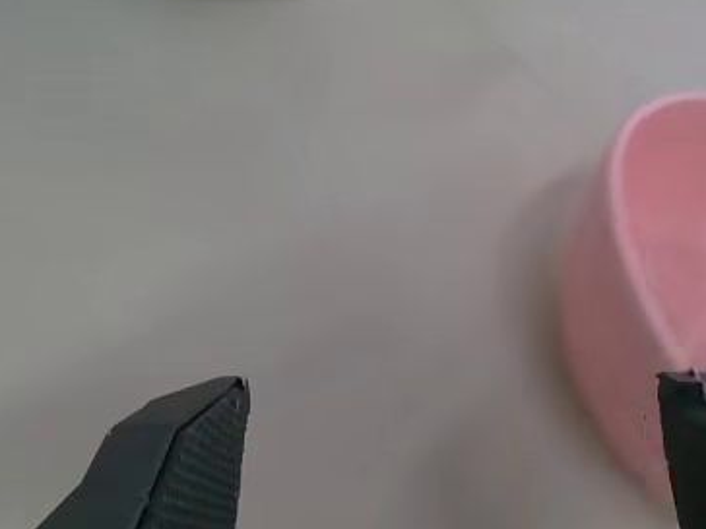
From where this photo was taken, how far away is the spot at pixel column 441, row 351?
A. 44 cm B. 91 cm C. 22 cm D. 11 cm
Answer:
C
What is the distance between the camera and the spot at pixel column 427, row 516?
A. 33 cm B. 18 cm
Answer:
B
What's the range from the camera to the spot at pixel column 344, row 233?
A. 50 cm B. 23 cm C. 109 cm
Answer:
B
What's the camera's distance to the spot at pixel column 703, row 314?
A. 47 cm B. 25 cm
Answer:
B
